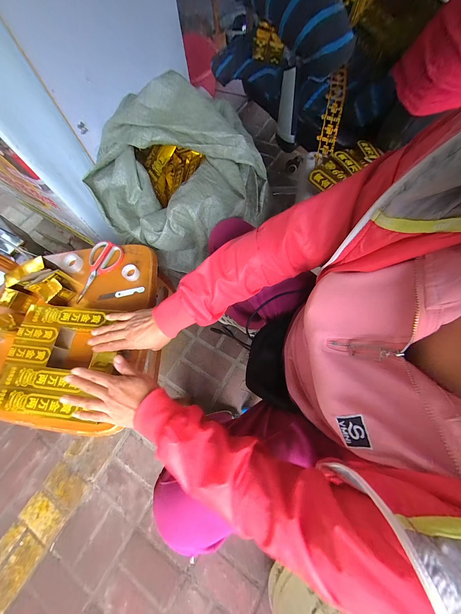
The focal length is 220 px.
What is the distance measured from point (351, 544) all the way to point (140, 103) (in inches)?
32.39

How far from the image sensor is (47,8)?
80.9cm

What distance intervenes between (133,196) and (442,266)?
0.688 metres

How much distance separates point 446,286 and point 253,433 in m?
0.367

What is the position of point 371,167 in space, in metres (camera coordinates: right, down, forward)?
(0.143, -0.142, 0.225)

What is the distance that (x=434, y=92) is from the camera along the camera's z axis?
37.8 centimetres

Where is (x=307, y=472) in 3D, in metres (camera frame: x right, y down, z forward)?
(0.091, 0.196, 0.262)

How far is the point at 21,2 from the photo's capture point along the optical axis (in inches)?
31.33

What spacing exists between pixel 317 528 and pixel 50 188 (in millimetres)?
879

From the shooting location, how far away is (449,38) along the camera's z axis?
1.091ft

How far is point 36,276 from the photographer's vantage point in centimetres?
49.7

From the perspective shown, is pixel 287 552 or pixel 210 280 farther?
pixel 210 280

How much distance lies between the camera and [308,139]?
0.620 m

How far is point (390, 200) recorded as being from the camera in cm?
17.2

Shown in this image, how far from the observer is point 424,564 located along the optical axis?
0.126m

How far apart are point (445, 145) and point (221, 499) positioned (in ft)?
1.242

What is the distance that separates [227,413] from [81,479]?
534 mm

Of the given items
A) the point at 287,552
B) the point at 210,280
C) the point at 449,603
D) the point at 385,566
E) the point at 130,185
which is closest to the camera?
the point at 449,603

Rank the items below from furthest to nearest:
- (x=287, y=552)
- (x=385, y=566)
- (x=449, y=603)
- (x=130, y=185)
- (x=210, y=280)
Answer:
1. (x=130, y=185)
2. (x=210, y=280)
3. (x=287, y=552)
4. (x=385, y=566)
5. (x=449, y=603)

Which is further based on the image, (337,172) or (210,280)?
(337,172)

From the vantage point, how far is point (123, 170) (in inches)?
23.73

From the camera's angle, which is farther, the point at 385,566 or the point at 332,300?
the point at 332,300

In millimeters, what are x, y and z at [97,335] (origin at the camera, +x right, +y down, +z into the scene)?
(-255, 54, 427)
